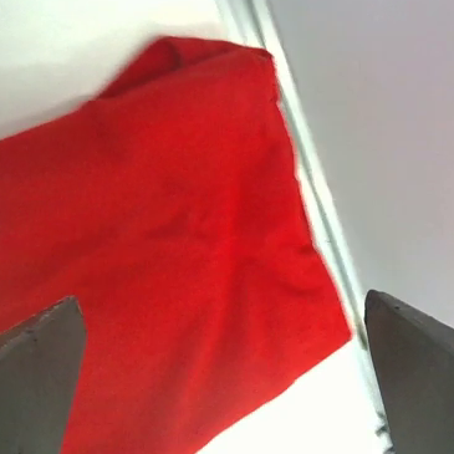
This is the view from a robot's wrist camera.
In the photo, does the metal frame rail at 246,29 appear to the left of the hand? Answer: no
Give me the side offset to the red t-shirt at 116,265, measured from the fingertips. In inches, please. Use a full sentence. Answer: The left-right offset of the red t-shirt at 116,265 with respect to the end effector is 2.6 inches left.
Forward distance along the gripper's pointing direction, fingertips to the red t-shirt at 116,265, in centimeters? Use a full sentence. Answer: Along where the gripper points, the separation between its tips and the red t-shirt at 116,265 is 9.3 centimeters.
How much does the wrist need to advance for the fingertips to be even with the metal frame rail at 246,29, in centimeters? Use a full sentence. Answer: Looking down the gripper's axis, the fingertips are behind the metal frame rail at 246,29 by 22.2 centimeters.
